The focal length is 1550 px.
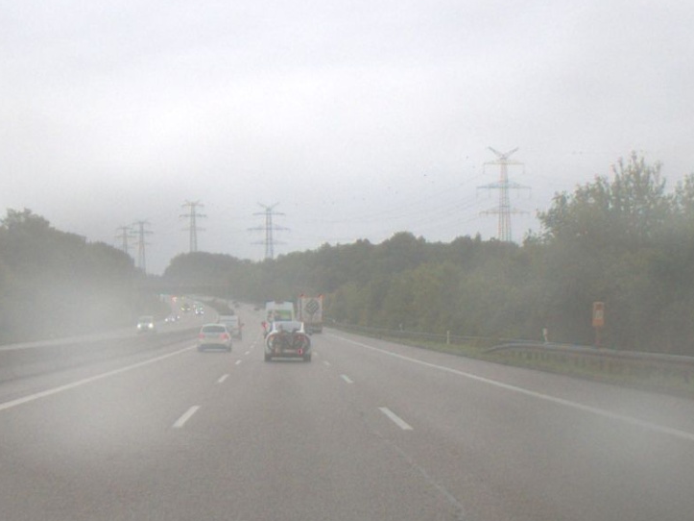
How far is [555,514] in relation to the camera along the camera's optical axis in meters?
12.8

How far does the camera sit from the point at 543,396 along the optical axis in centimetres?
3444

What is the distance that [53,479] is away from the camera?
15.9 m

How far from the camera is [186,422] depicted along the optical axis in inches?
972

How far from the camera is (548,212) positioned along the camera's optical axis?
244 ft

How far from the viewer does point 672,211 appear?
65814 mm

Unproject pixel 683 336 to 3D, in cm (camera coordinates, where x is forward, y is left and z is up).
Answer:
(5521, -1195, -260)

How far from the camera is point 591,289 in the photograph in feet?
212

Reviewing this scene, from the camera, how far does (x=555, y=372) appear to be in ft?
167

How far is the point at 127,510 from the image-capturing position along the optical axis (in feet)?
42.9
